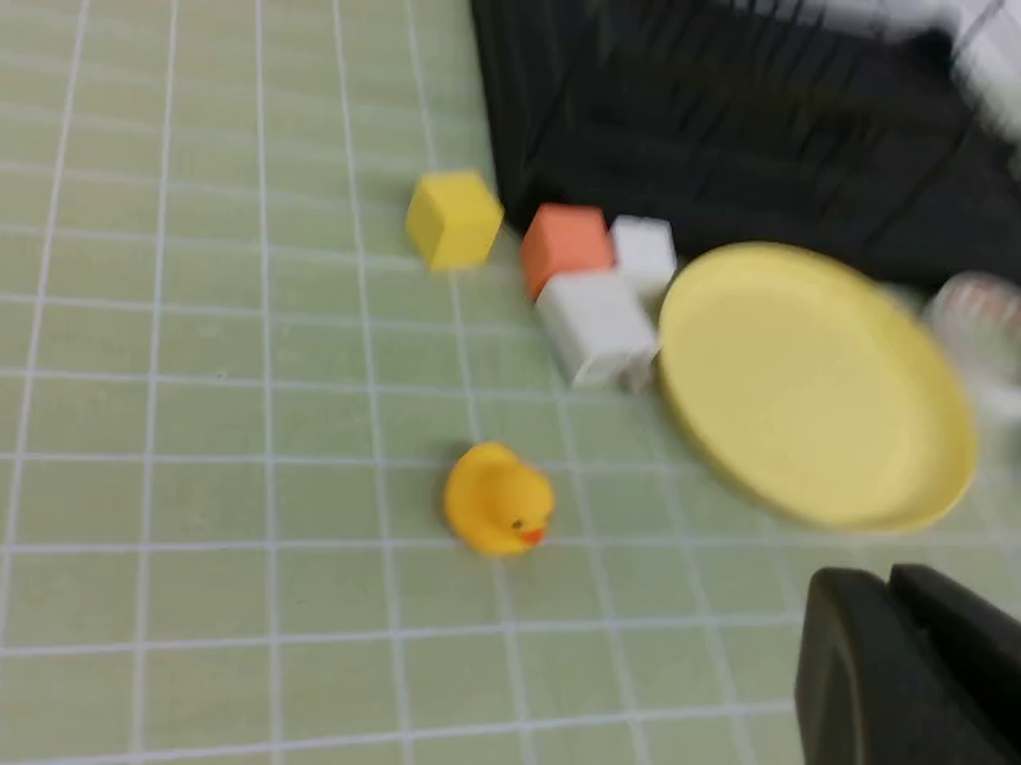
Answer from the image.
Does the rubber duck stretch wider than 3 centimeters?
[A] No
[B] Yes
[B]

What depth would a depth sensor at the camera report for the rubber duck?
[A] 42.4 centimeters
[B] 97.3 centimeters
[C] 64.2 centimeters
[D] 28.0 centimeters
[A]

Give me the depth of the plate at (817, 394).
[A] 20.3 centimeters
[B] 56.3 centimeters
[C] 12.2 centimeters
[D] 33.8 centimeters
[B]

